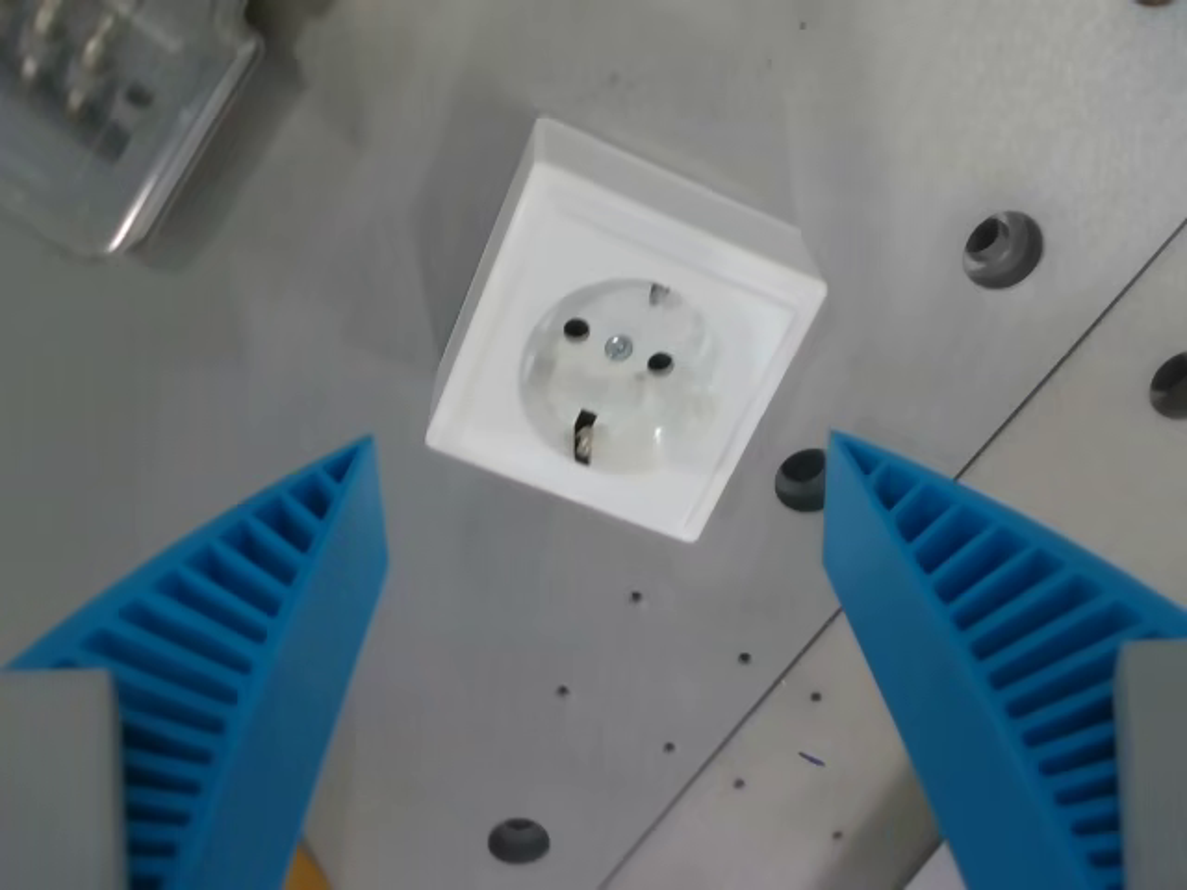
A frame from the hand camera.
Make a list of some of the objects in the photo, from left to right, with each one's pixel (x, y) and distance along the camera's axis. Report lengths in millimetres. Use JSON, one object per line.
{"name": "clear plastic box", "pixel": [106, 106], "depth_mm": 221}
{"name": "white object", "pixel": [625, 327], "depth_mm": 231}

